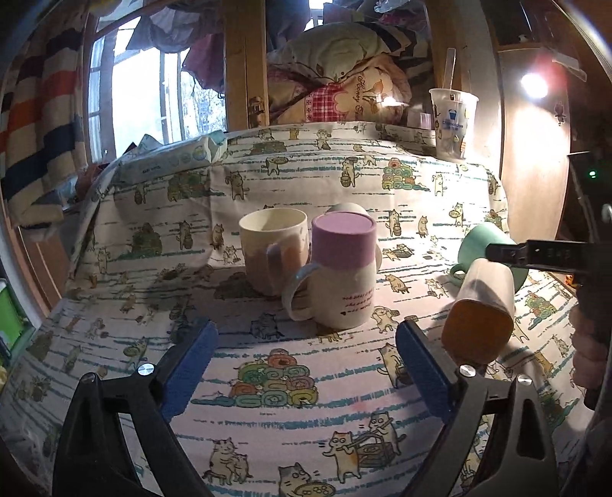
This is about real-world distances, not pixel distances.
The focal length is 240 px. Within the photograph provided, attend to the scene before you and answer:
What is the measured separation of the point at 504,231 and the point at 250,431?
0.623 meters

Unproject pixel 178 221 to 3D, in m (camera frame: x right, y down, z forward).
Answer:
(-0.232, -0.062, 0.383)

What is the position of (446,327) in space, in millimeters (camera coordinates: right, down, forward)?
(136, 69, 188)

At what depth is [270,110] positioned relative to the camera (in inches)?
19.78

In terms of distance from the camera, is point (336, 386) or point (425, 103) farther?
point (425, 103)

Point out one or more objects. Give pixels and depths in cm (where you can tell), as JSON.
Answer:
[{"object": "cream mug", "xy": [274, 252], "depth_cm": 23.1}, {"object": "pink-and-white mug", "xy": [340, 267], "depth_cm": 21.2}, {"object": "tissue pack", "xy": [168, 156], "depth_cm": 33.6}, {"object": "straw", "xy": [449, 69]}, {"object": "cat-print cloth", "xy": [298, 401], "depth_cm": 16.7}]

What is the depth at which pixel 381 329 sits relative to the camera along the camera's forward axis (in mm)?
233

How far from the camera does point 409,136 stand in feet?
1.664

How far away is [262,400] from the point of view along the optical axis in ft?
0.546

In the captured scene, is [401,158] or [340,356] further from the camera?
[401,158]

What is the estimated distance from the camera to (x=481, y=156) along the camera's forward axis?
449mm

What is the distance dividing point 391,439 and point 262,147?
50.7 cm

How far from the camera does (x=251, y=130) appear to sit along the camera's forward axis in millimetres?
458

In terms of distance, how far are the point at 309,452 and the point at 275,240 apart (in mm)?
201

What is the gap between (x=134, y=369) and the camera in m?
0.179

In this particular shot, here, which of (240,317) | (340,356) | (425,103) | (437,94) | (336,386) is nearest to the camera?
(336,386)

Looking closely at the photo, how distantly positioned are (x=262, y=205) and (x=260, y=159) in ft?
0.268

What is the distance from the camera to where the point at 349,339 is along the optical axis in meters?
0.225
